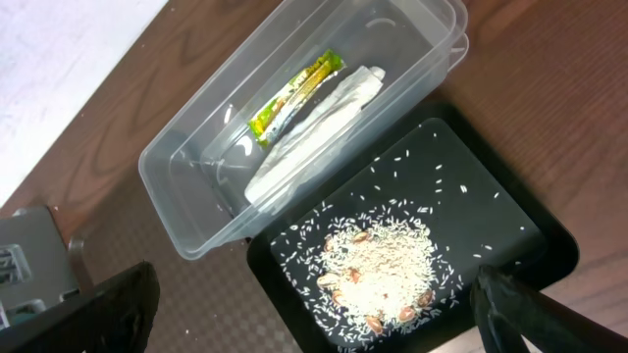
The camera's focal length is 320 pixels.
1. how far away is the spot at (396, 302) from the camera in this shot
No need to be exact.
~0.33m
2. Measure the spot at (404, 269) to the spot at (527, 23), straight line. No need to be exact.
~0.27m
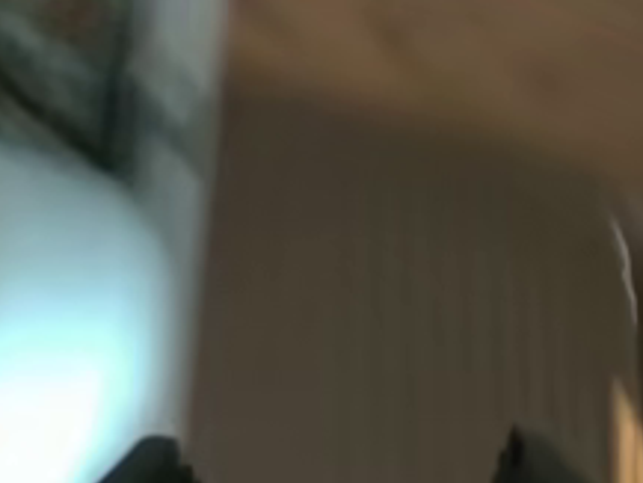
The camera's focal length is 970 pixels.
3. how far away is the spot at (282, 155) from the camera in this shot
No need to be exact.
~0.43m
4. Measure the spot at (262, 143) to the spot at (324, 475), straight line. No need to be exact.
~0.14m
